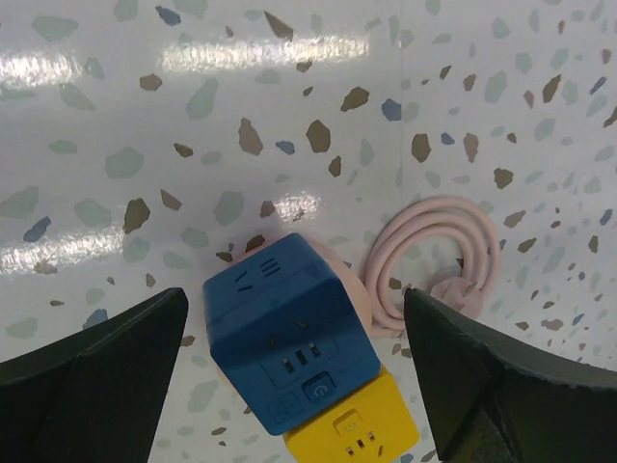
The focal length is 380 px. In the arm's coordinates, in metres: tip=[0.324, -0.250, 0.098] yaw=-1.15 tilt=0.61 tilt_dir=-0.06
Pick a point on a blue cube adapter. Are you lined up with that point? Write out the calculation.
Blue cube adapter: pixel (290, 342)
Spot straight below the gripper: (291, 291)
Gap right in the picture: about -0.002 m
Gap up in the picture: about -0.019 m
Picture right, in the arm's axes = (cos(yaw), sin(yaw)) = (cos(-1.15), sin(-1.15)) = (0.408, -0.913)
Picture up, in the arm's axes = (-sin(yaw), cos(yaw)) = (0.913, 0.408)
Move = gap right * picture right + gap up * picture up = -0.002 * (0.408, -0.913) + (-0.019) * (0.913, 0.408) = (-0.018, -0.006) m
Target = tip + move = (0.324, -0.250) + (-0.018, -0.006) = (0.306, -0.256) m
Distance to move = sqrt((-0.018)^2 + (-0.006)^2) = 0.019 m
Lined up (within 0.02 m)? 0.019 < 0.02, so yes
